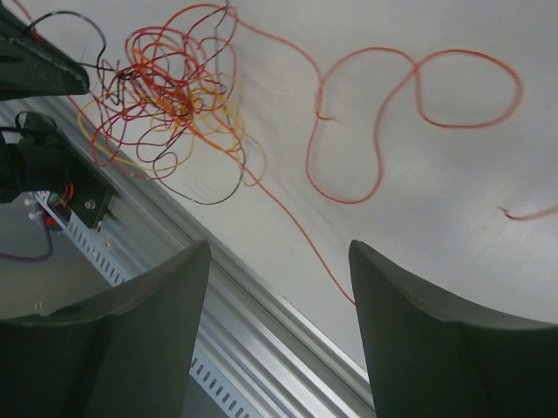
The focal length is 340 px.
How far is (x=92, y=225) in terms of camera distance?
445mm

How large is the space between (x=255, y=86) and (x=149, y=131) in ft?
0.485

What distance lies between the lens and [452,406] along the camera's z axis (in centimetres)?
6.5

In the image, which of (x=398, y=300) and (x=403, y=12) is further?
(x=403, y=12)

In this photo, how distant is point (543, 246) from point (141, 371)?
0.280 metres

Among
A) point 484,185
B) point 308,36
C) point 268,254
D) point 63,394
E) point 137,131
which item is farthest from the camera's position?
point 137,131

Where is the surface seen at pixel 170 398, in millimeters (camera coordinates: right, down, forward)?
(-33, 54, 97)

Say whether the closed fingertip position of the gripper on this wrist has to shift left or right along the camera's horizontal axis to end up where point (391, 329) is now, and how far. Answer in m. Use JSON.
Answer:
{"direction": "right", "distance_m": 0.031}

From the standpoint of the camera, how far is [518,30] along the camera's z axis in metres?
0.239

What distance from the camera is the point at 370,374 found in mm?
114

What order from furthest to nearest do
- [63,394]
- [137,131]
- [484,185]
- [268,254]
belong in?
1. [137,131]
2. [268,254]
3. [484,185]
4. [63,394]

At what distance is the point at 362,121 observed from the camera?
293 millimetres

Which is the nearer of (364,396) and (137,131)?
(364,396)

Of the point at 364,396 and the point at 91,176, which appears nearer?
the point at 364,396

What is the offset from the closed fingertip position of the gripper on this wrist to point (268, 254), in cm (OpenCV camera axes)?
(-1.4, 2.7, 19.7)

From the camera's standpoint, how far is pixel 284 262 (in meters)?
0.339

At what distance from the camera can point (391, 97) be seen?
280 mm

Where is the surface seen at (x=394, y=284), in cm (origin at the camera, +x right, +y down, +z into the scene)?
(3.1, 2.0, 9.4)

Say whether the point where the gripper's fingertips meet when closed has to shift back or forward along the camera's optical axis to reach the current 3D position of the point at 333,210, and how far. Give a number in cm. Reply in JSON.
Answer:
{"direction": "forward", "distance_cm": 16.3}

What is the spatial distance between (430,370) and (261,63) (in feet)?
1.046

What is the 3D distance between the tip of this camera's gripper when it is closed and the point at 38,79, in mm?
181

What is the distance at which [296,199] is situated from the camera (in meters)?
0.327

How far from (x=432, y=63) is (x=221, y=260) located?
0.274 metres

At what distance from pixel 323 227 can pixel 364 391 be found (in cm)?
16.1

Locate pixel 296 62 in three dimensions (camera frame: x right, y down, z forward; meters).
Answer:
(0.013, -0.138, 0.313)

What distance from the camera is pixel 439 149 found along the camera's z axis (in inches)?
10.58

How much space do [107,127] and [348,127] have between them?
0.313 m
